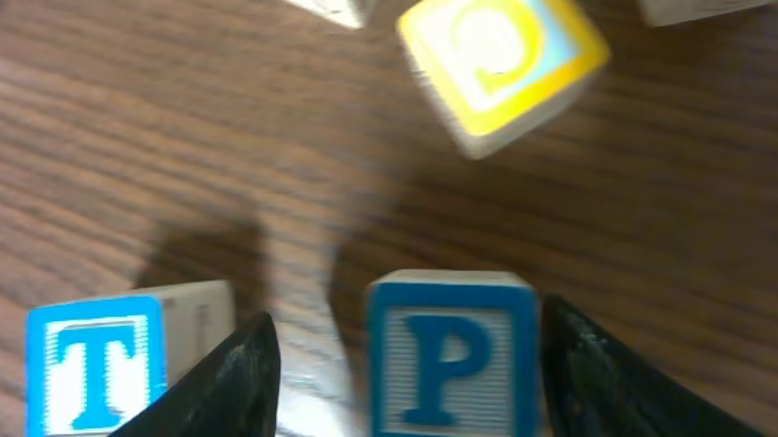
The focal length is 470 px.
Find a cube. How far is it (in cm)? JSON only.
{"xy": [451, 319], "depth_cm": 8.4}
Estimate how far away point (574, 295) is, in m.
0.111
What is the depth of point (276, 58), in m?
0.129
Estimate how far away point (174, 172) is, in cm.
12.9
